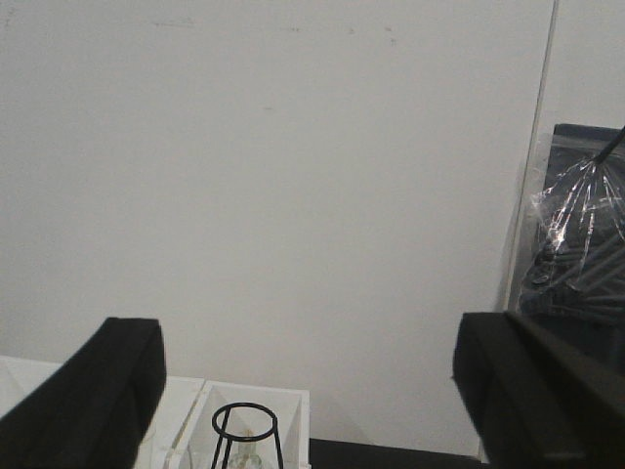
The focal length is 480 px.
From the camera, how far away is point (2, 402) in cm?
70.4

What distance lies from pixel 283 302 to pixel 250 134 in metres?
0.269

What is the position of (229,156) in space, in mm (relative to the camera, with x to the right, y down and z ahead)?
(-128, -97, 740)

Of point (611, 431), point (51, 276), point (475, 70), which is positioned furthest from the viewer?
point (51, 276)

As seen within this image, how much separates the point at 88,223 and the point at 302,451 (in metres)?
0.470

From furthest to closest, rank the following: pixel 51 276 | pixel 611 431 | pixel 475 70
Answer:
pixel 51 276 > pixel 475 70 > pixel 611 431

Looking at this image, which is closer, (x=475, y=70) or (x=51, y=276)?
(x=475, y=70)

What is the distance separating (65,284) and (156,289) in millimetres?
145

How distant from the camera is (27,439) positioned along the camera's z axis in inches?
2.80

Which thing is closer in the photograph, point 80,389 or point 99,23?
point 80,389

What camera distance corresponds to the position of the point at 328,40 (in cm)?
71.6

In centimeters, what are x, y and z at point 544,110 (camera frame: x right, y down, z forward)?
(34.1, -16.1, 71.6)

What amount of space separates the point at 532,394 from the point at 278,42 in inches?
27.71

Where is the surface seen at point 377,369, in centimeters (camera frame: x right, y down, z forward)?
(10.5, 24.2, 78.1)

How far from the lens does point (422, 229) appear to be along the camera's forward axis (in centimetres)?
74.8

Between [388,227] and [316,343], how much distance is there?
22.0cm

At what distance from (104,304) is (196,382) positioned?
20.0 centimetres

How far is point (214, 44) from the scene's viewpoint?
72.0 cm

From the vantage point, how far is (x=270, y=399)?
28.09 inches

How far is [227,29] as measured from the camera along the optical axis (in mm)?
717

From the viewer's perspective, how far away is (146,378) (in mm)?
100

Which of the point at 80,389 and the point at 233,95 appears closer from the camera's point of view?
the point at 80,389

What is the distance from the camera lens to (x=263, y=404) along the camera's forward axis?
2.332 ft
